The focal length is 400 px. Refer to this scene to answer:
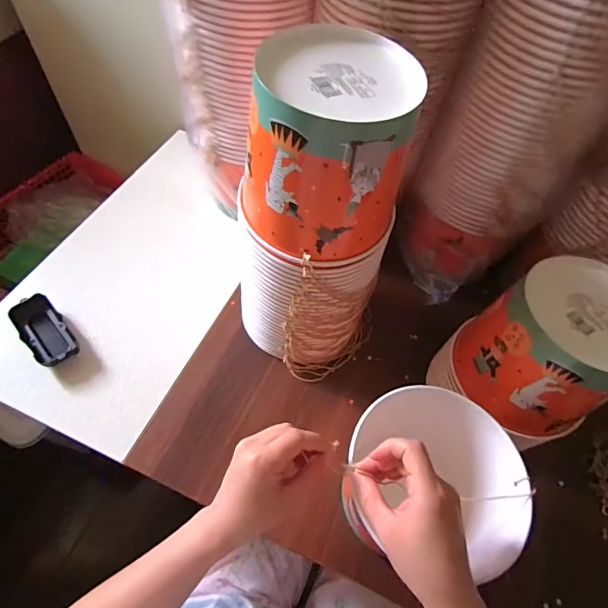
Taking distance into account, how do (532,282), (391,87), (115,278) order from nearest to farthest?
1. (391,87)
2. (532,282)
3. (115,278)

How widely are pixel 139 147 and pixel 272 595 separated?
45.72 inches

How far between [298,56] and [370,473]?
0.343m

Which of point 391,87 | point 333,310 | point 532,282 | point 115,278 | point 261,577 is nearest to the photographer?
point 391,87

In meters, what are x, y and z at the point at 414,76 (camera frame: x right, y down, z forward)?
(0.086, -0.177, 0.320)

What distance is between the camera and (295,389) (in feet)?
1.773

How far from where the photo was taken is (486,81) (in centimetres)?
42.1

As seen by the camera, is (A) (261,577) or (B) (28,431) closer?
(A) (261,577)

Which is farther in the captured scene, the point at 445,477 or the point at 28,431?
the point at 28,431

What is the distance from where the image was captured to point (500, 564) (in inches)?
13.53

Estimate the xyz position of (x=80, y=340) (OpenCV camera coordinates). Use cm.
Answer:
(-30.3, 4.9, 54.0)

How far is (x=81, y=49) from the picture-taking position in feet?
3.163

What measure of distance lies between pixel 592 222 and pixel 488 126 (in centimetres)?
17.1

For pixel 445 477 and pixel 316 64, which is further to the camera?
pixel 445 477

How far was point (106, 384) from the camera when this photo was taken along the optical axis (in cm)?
51.8

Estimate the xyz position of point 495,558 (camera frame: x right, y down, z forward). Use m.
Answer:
(0.166, 0.222, 0.351)

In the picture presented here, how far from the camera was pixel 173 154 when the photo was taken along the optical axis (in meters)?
0.758

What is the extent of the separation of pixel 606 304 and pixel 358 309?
24.6 cm

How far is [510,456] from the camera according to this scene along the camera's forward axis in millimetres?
386

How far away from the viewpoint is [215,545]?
32.0 centimetres

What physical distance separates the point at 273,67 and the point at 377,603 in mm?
588

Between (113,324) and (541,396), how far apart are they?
544 mm

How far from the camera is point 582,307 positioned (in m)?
0.395
